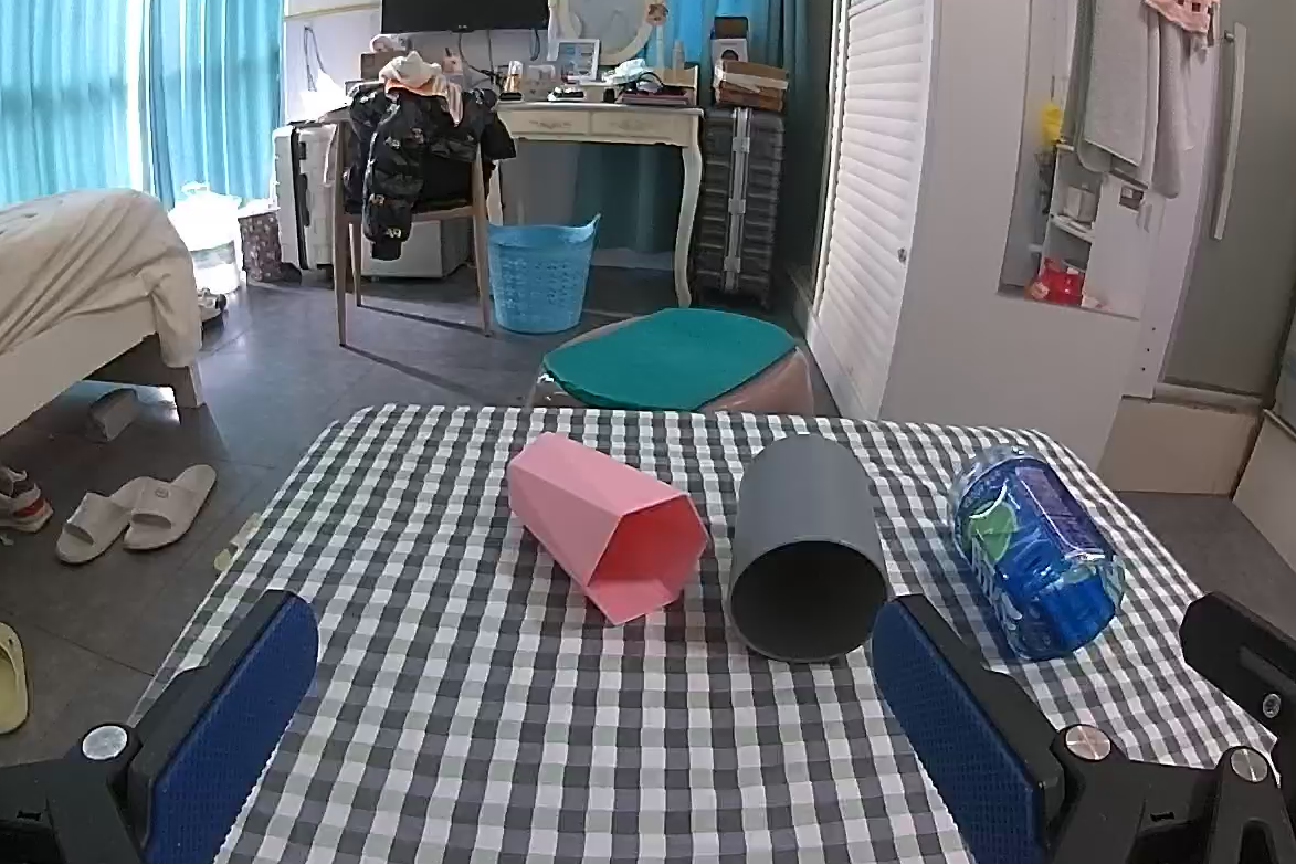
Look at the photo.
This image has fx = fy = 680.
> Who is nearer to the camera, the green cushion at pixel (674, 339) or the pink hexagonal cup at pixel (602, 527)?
The pink hexagonal cup is closest.
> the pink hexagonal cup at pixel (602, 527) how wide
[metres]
I'd say 0.059 m.
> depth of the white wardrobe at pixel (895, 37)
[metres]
Close to 1.234 m.
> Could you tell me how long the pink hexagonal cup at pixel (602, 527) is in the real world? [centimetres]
Looks like 10.9 cm.
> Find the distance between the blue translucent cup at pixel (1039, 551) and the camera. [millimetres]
Estimated at 271 mm.
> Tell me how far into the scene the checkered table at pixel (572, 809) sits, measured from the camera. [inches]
It's about 8.5 in away.
